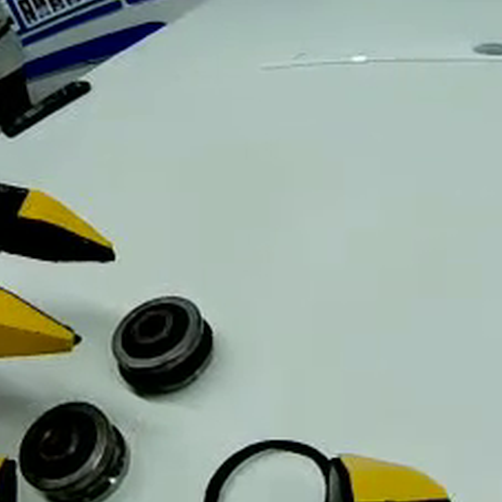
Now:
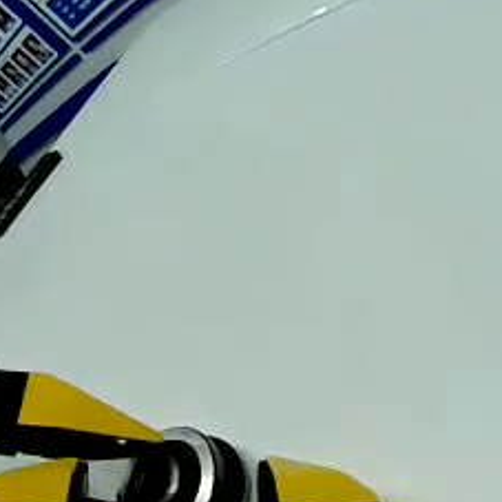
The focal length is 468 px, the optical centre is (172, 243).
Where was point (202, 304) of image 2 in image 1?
[202, 229]
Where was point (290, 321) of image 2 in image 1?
[268, 255]
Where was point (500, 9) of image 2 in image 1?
[497, 111]
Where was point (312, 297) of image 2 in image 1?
[288, 245]
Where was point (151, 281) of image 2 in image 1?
[162, 204]
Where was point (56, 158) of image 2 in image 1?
[85, 86]
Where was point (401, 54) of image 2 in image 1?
[409, 113]
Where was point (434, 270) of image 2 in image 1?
[377, 252]
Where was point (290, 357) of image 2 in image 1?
[262, 276]
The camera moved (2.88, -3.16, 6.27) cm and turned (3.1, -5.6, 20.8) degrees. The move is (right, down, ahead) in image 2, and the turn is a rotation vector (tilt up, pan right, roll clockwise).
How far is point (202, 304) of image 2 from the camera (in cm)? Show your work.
In image 1: (202, 229)
Lens distortion: small
Corrected for the turn = (202, 229) rotated by (-3.1, 5.6, -20.8) degrees = (245, 236)
Shift in y = 236 - 304 = -68 px
Pixels from centre = 236 - 243 = -7 px
Depth = (focal length · move down - pixels from centre · move ahead) / shift = (468 · (-3.16) - (-7) · 6.27) / (-68) = (-1478.88 - (-43.89)) / (-68) = -1434.99 / (-68) = 21.1 cm
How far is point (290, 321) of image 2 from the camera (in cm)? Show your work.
In image 1: (268, 255)
Lens distortion: small
Corrected for the turn = (268, 255) rotated by (-3.1, 5.6, -20.8) degrees = (318, 236)
Shift in y = 236 - 321 = -85 px
Pixels from centre = 236 - 243 = -7 px
Depth = (focal length · move down - pixels from centre · move ahead) / shift = (468 · (-3.16) - (-7) · 6.27) / (-85) = (-1478.88 - (-43.89)) / (-85) = -1434.99 / (-85) = 16.9 cm
